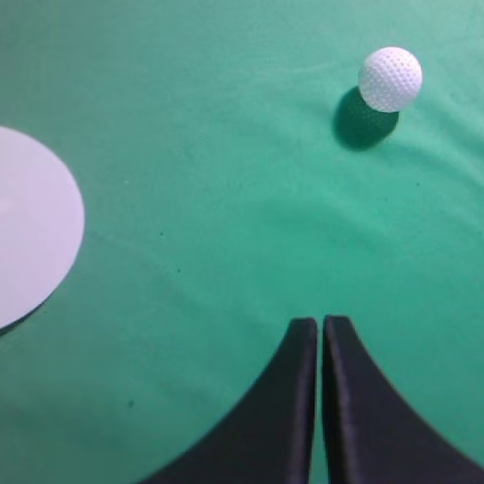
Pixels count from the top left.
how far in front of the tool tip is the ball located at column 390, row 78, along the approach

21 centimeters

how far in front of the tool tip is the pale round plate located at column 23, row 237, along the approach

15 centimeters

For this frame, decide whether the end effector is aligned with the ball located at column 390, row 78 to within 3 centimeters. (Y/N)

N

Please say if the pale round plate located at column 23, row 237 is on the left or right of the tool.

Left

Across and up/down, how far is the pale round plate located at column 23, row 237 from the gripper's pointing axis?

Left: 16 centimeters and down: 3 centimeters

